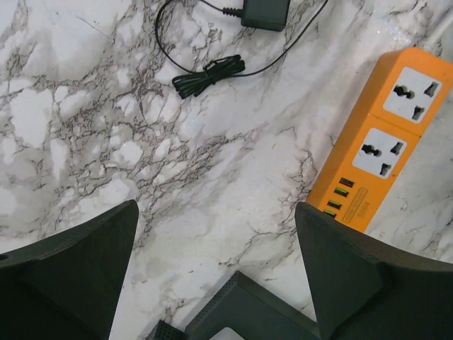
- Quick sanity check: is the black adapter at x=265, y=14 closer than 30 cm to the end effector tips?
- yes
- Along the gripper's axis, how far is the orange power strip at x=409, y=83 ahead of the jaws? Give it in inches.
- 4.1 in
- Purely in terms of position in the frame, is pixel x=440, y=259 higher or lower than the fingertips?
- lower
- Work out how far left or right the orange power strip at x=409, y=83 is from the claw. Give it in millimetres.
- right by 144 mm
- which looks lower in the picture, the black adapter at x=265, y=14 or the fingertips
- the fingertips
